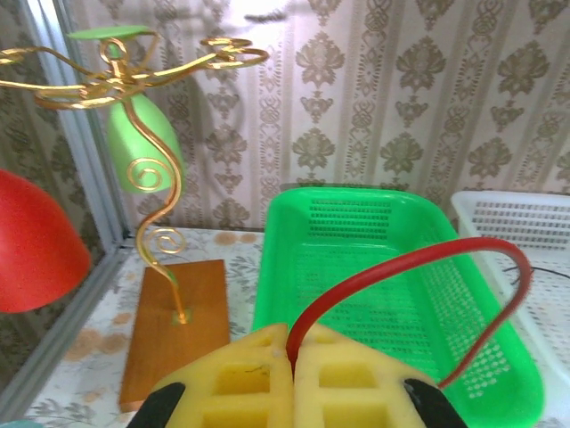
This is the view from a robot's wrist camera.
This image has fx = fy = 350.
Guess how far the spot at <67, 300> is from the lens. Measure in cm. No need to be exact. -> 52 centimetres
For the spot at <37, 407> and the spot at <230, 92>, which is farther from the camera? -> the spot at <230, 92>
Which is closer to where the photo was taken from, the spot at <24, 350> or the spot at <534, 185>? -> the spot at <24, 350>
Along the viewing direction, how far away is the spot at <206, 48>? Measure in cm. No need to be exact. -> 49 centimetres
Distance between the spot at <230, 92> and the spot at <7, 126> please
Measure in cm. No need to be exact. -> 28 centimetres
I want to know how far the spot at <7, 126> is from the camera. Measure in cm. No need to be exact. -> 42 centimetres
